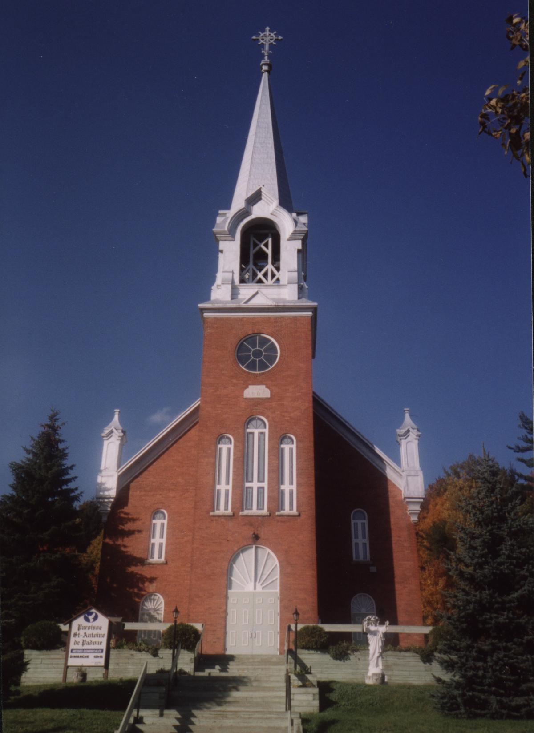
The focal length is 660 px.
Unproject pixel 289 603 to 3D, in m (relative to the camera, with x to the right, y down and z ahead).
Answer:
(0.79, 8.21, 22.84)

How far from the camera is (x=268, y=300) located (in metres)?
27.8

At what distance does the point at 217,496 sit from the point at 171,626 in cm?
533

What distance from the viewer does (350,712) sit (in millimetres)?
16172

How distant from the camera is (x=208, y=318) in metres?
27.9

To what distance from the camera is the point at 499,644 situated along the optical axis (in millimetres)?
15969

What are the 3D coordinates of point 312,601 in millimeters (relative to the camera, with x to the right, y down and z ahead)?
(1571, 8101, 22766)

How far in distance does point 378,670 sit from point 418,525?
26028 mm

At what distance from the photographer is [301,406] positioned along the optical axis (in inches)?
1022

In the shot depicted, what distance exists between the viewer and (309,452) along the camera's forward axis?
25.1 m

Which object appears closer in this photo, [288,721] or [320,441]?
[288,721]

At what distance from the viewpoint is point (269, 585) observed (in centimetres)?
2327

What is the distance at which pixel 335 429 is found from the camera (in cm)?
2855

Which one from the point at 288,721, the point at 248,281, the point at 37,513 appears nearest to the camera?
the point at 288,721

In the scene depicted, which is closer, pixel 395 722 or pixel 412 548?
pixel 395 722

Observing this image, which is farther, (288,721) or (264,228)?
(264,228)

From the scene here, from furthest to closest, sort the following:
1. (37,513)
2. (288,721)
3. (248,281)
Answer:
1. (248,281)
2. (37,513)
3. (288,721)

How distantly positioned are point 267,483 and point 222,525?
2.26 m

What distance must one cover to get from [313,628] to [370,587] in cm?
565

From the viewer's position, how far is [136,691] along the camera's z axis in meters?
14.7

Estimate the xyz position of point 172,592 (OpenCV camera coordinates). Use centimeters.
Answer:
(-362, 866, 2533)

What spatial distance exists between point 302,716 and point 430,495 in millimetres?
34607

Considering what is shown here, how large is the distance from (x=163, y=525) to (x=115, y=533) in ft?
6.25
